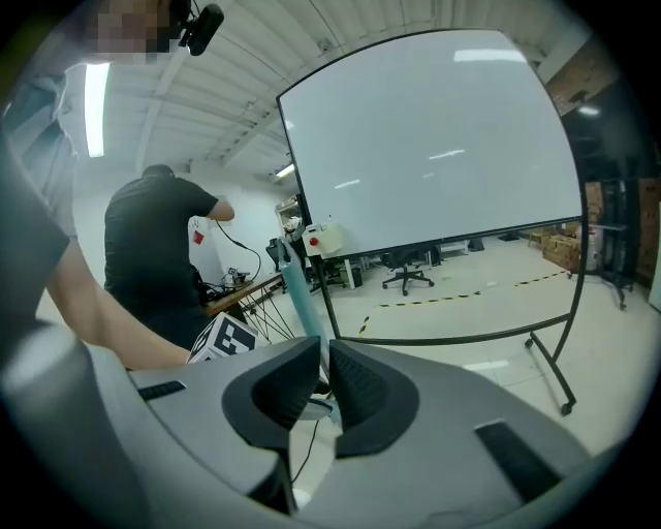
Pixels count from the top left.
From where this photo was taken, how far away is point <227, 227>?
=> It's roughly 2.405m from the lens.
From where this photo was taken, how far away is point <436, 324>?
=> It's roughly 1.086m from the lens.
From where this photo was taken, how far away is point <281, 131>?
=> It's roughly 2.069m from the lens.
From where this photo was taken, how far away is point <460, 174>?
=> It's roughly 0.361m from the lens.
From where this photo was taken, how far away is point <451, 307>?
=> It's roughly 1.204m from the lens.
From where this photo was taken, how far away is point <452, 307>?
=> It's roughly 1.199m from the lens.
